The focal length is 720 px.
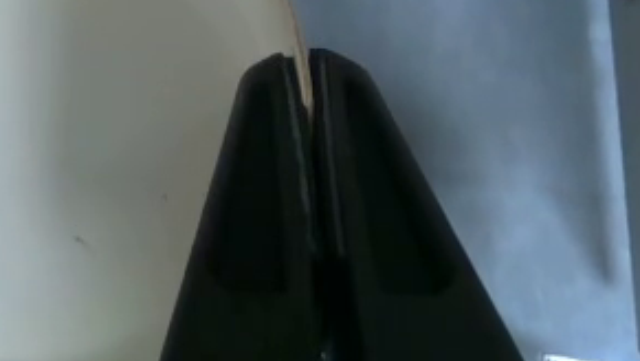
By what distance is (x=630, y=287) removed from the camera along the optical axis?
0.93m

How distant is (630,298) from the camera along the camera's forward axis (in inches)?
36.55

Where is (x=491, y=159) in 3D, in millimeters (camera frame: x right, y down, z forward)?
(213, -29, 936)

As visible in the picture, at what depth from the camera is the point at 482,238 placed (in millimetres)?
954

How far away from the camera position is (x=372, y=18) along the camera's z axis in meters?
0.94

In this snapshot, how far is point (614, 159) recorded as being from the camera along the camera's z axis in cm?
90.3

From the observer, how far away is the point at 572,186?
92.0 centimetres

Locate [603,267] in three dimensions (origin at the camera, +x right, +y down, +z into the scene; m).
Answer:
(0.341, 0.101, 0.930)

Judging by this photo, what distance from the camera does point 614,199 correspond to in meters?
0.91

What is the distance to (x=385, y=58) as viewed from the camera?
3.077 feet

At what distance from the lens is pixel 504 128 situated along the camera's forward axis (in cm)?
92.7

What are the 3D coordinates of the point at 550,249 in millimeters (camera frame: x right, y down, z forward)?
(282, 82, 940)
